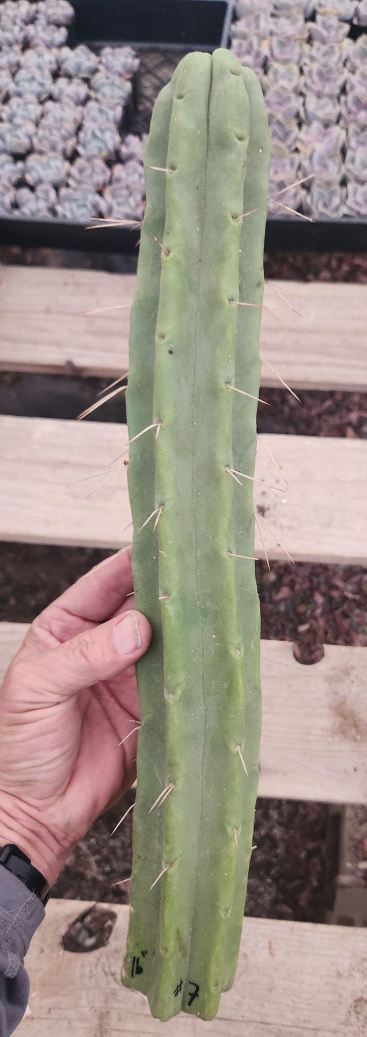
> Could a parallel gripper set to 0.08 m close around the cactus cutting? Return a boolean.
True
> Along the viewing direction, how far away is the cactus cutting? In meters, please. Just the number.
0.345
> Could you tell me how long the cactus cutting is in the real world? In meters, please. Just the number.
0.405
